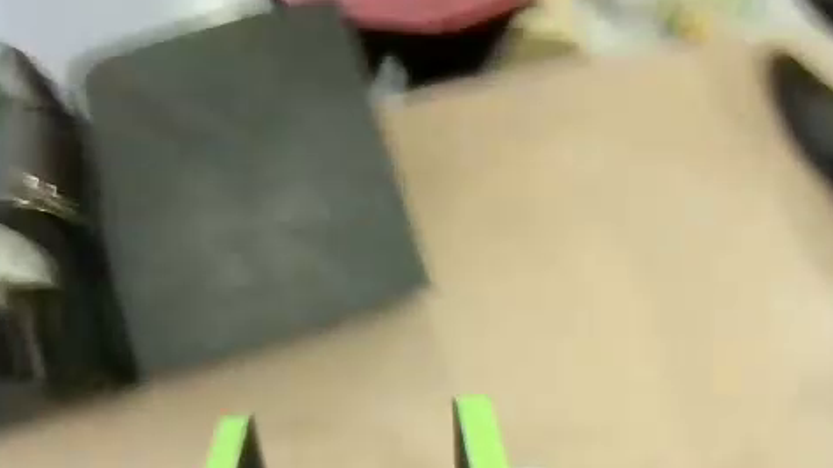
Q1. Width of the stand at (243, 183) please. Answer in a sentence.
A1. The width of the stand at (243, 183) is 211 mm.

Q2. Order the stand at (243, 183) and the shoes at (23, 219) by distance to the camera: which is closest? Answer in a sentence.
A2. Comparing the stand at (243, 183) and the shoes at (23, 219), the smaller distance from the camera belongs to the shoes.

